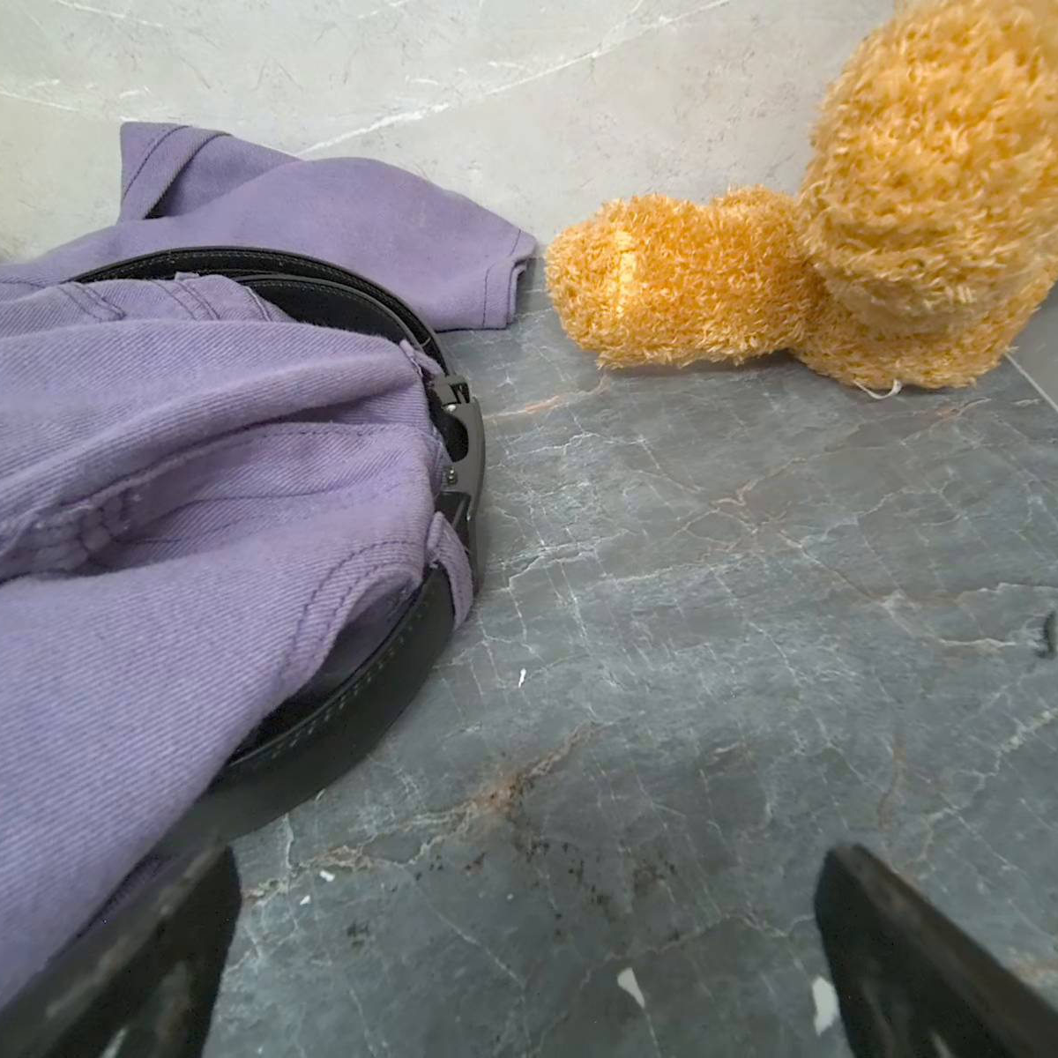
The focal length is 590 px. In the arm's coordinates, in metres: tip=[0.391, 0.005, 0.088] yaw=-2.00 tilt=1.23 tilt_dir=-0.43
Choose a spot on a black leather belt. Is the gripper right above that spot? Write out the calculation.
Black leather belt: at (317, 733)
Where the gripper would land: (544, 970)
Offset right in the image ≈ -0.060 m
Offset up in the image ≈ 0.043 m
Image right, in the arm's axes = (cos(yaw), sin(yaw)) = (cos(-2.00), sin(-2.00)) = (-0.416, -0.909)
Image up, in the arm's axes = (-sin(yaw), cos(yaw)) = (0.909, -0.416)
Move = offset right * image right + offset up * image up = -0.060 * (-0.416, -0.909) + 0.043 * (0.909, -0.416) = (0.064, 0.037) m
Target = tip + move = (0.391, 0.005) + (0.064, 0.037) = (0.455, 0.042) m
Length of the move = sqrt(0.064^2 + 0.037^2) = 0.074 m
Lined up (within 0.02 m)? 0.074 >= 0.02, so no
